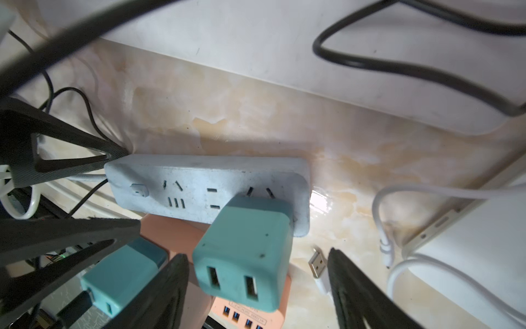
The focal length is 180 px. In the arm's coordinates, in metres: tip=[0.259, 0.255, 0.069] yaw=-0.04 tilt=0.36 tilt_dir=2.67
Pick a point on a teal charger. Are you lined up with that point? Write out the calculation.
Teal charger: pixel (241, 241)
Going straight down, the gripper lands at: (258, 264)
Error right in the picture ~ -0.006 m
Error up in the picture ~ 0.017 m
Picture right, in the arm's axes = (cos(yaw), sin(yaw)) = (cos(-0.04), sin(-0.04)) = (0.999, -0.040)
Picture up, in the arm's axes = (-sin(yaw), cos(yaw)) = (0.040, 0.999)
Move = error right * picture right + error up * picture up = -0.006 * (0.999, -0.040) + 0.017 * (0.040, 0.999) = (-0.005, 0.017) m
New position = tip + move = (0.259, 0.255) + (-0.005, 0.017) = (0.254, 0.272) m
Distance to move = sqrt((-0.005)**2 + 0.017**2) = 0.018 m
Lined up (within 0.02 m)? 0.018 < 0.02, so yes
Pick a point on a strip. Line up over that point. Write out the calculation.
Strip: pixel (199, 176)
Going straight down, the gripper lands at: (258, 264)
Error right in the picture ~ -0.053 m
Error up in the picture ~ 0.027 m
Picture right, in the arm's axes = (cos(yaw), sin(yaw)) = (cos(-0.04), sin(-0.04)) = (0.999, -0.040)
Picture up, in the arm's axes = (-sin(yaw), cos(yaw)) = (0.040, 0.999)
Move = error right * picture right + error up * picture up = -0.053 * (0.999, -0.040) + 0.027 * (0.040, 0.999) = (-0.052, 0.029) m
New position = tip + move = (0.259, 0.255) + (-0.052, 0.029) = (0.207, 0.284) m
Distance to move = sqrt((-0.052)**2 + 0.029**2) = 0.060 m
Lined up before the move (within 0.02 m)? 0.060 >= 0.02, so no
